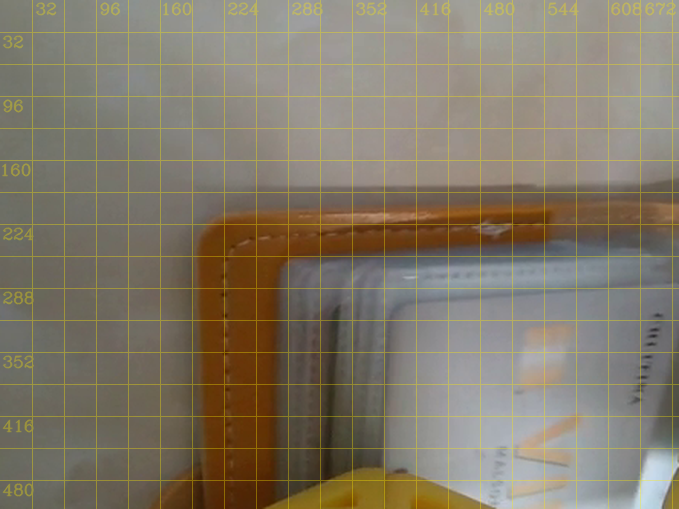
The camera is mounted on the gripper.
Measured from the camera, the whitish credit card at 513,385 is 9.4 centimetres away.
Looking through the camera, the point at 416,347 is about 8.7 centimetres away.
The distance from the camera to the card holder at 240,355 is 8.6 centimetres.
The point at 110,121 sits 7.7 centimetres from the camera.
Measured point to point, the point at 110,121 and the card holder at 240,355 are 3.5 centimetres apart.
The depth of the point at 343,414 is 8.9 centimetres.
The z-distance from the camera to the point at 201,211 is 8.4 centimetres.
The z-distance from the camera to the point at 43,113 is 7.4 centimetres.
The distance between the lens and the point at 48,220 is 7.8 centimetres.
